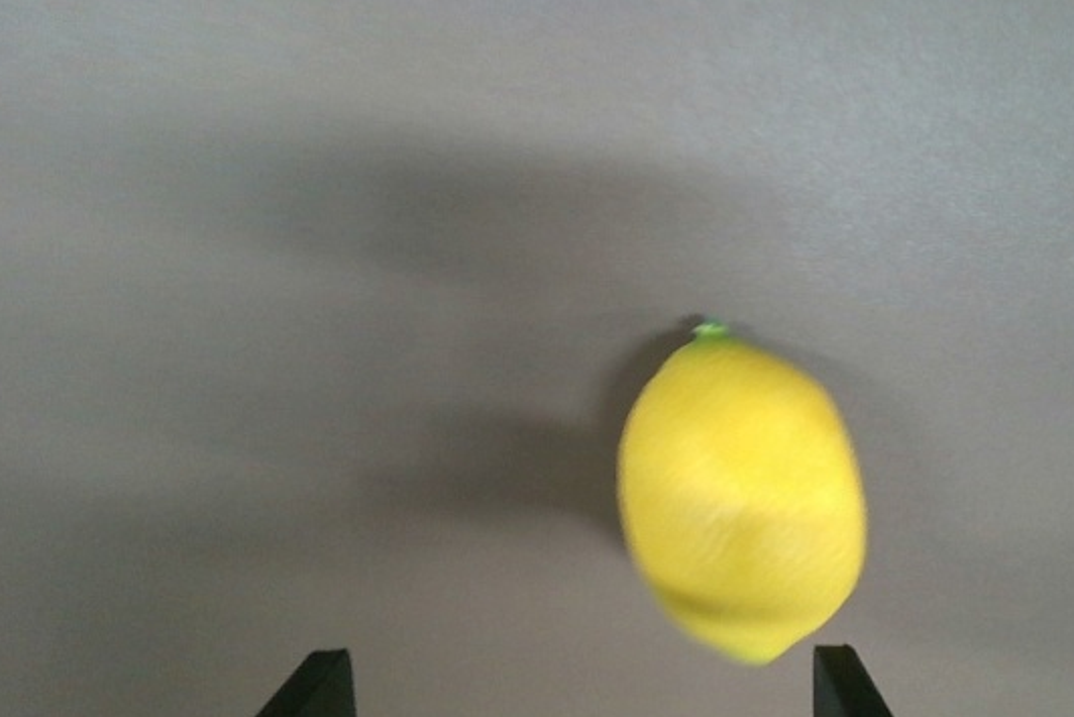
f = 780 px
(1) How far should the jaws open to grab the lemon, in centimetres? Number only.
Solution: 7.1
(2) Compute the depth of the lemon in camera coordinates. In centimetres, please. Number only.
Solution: 18.0
